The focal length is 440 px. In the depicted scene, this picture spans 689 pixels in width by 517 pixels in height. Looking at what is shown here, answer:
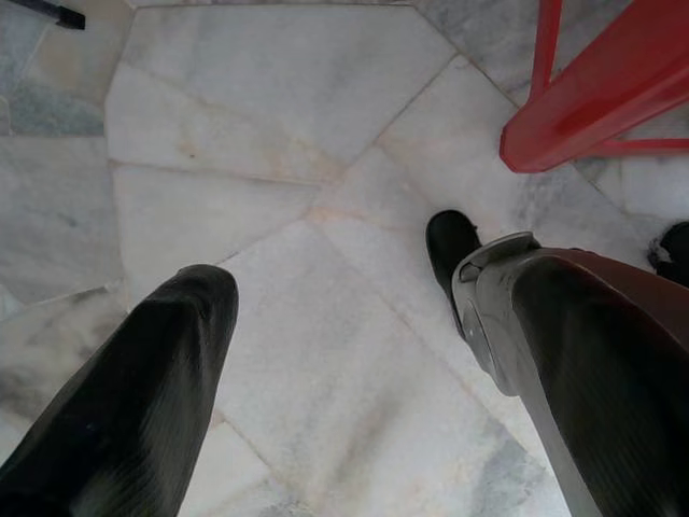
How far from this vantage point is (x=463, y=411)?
2.113ft

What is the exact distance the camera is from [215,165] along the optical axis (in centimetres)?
66.4

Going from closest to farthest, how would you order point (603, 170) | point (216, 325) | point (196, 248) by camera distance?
point (216, 325) → point (603, 170) → point (196, 248)

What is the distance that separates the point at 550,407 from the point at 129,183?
28.67 inches

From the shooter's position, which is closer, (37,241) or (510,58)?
(510,58)

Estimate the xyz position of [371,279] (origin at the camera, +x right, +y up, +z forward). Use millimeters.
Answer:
(35, -31, 646)

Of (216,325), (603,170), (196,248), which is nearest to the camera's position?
(216,325)

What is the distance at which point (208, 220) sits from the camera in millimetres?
674

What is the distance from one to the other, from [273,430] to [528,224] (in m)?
0.491

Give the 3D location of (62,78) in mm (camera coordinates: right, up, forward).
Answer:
(-449, 284, 686)

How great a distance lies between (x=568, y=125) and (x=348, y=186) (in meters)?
0.306

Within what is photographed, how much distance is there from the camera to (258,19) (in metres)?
0.634

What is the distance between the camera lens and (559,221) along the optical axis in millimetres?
610

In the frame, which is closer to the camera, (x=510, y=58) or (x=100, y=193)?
(x=510, y=58)

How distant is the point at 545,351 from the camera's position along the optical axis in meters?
0.086

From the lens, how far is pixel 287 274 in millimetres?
663

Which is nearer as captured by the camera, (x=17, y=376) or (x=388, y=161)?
(x=388, y=161)

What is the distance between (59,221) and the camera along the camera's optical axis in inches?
28.12

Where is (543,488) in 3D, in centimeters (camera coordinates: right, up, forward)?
(28.7, -33.9, 64.1)

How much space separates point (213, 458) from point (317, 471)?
0.170 metres

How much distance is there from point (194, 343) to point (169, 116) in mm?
682

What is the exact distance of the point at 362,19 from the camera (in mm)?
616

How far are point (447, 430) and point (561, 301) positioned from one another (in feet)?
2.058
